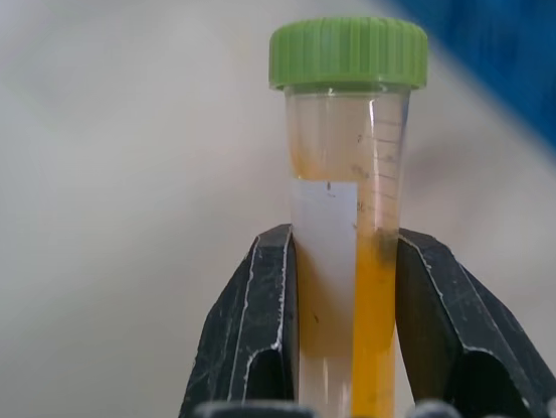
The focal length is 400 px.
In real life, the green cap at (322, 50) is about 3.1 centimeters long.
